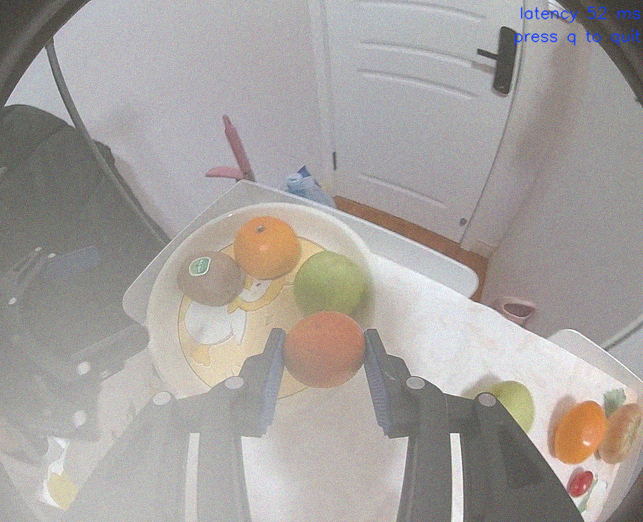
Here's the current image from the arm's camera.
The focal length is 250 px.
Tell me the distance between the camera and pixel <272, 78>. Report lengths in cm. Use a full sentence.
From the viewpoint of this photo, pixel <272, 78> is 67.3 cm away.
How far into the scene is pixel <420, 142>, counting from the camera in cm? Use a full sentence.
The z-distance from the camera to pixel <420, 142> is 87.3 cm.
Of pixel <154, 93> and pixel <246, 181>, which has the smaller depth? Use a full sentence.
Of pixel <154, 93> and pixel <246, 181>, the shallower in depth is pixel <246, 181>.
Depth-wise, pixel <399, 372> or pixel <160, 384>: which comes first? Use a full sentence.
In this photo, of pixel <399, 372> and pixel <160, 384>, the one closer to the camera is pixel <399, 372>.
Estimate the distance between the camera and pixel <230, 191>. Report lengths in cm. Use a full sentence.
The photo places pixel <230, 191> at a depth of 25.5 cm.
